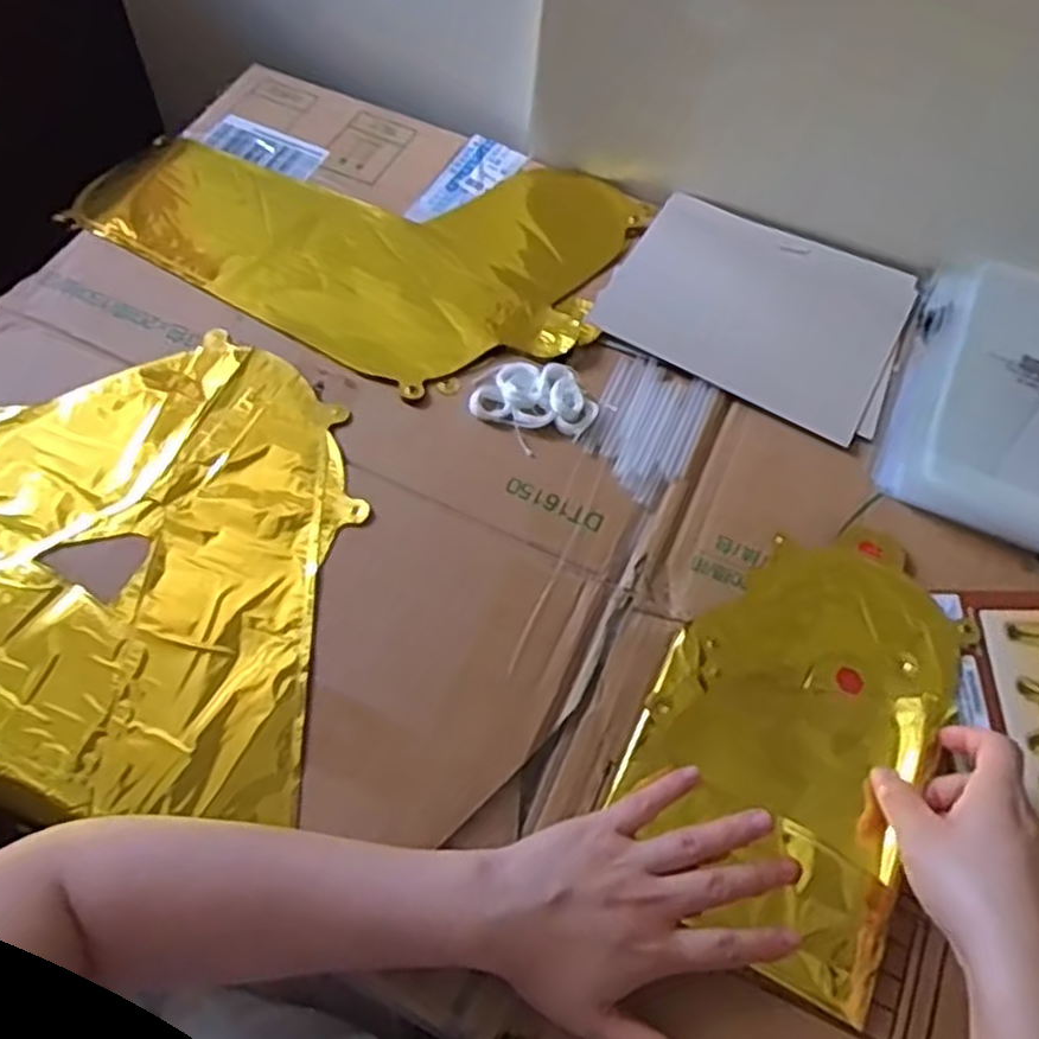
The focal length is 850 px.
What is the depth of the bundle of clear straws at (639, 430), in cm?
55.6
